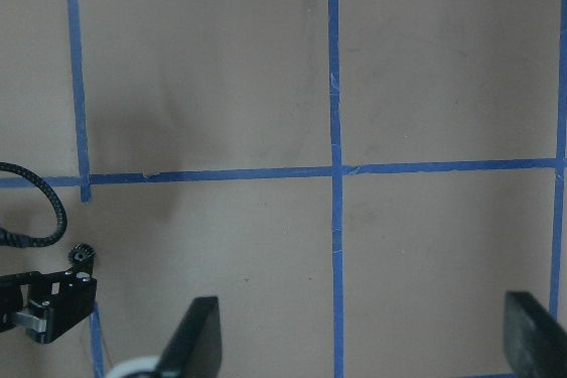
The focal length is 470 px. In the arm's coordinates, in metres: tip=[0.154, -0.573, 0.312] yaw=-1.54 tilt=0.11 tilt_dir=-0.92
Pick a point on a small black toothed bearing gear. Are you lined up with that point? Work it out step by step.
Small black toothed bearing gear: pixel (82, 252)
Where the gripper would land: (310, 179)
Gap right in the image ≈ -0.225 m
Gap up in the image ≈ -0.063 m
Image right, in the arm's axes = (cos(yaw), sin(yaw)) = (cos(-1.54), sin(-1.54)) = (0.031, -1.000)
Image up, in the arm's axes = (-sin(yaw), cos(yaw)) = (1.000, 0.031)
Move = gap right × image right + gap up × image up = -0.225 × (0.031, -1.000) + (-0.063) × (1.000, 0.031) = (-0.070, 0.223) m
Target = tip + move = (0.154, -0.573) + (-0.070, 0.223) = (0.084, -0.350) m
Length of the move = √((-0.070)² + 0.223²) = 0.234 m
Lined up (within 0.02 m)? 0.234 ≥ 0.02, so no
